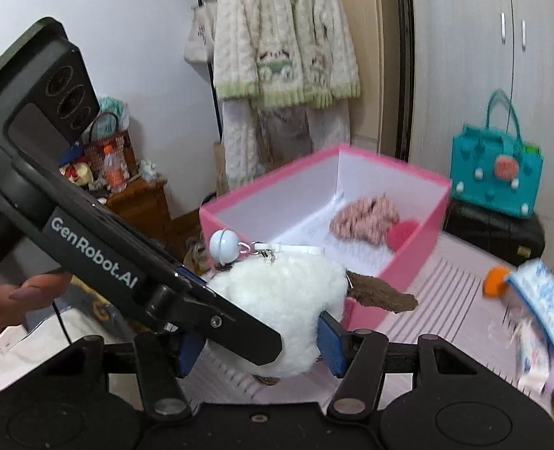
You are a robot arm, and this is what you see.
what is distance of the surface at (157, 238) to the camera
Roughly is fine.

Close to 115 centimetres.

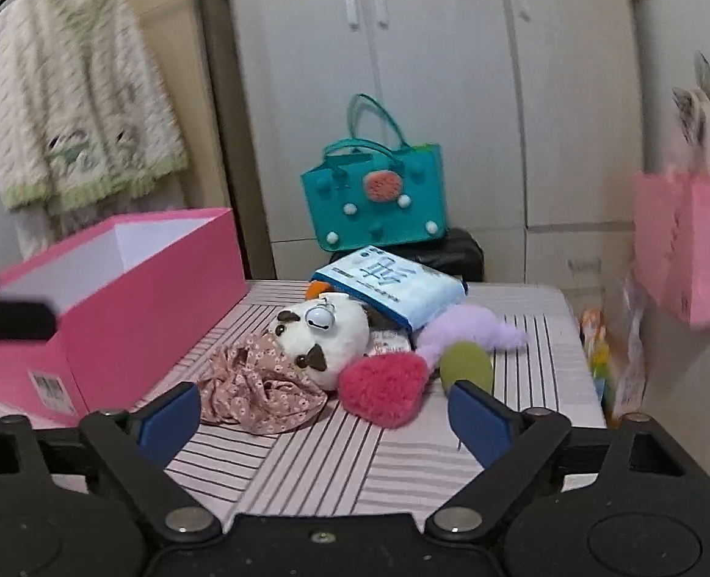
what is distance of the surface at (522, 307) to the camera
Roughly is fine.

Close to 44 centimetres.

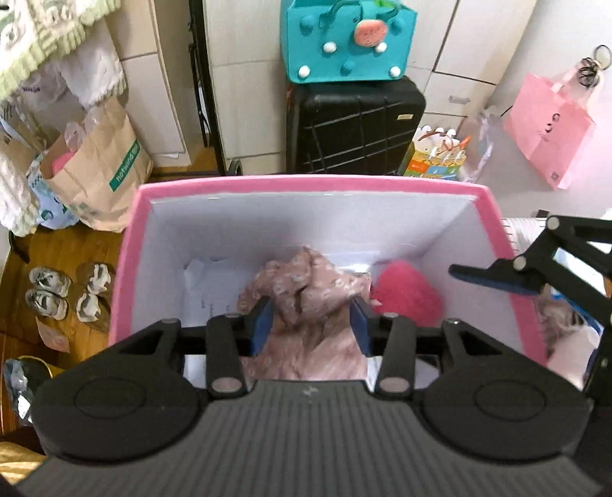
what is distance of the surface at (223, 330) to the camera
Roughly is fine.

Close to 9 centimetres.

